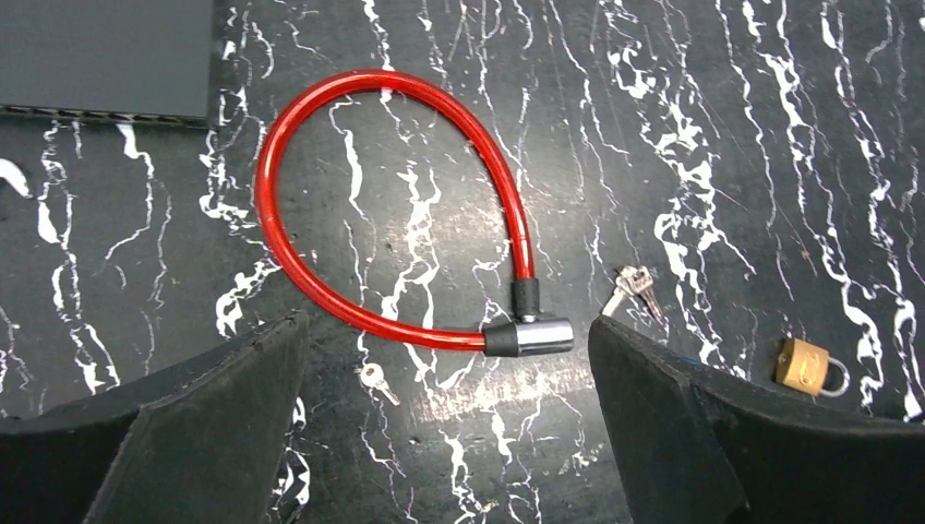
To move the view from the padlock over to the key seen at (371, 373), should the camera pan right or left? Left
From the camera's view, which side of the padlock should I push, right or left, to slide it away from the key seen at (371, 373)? Left
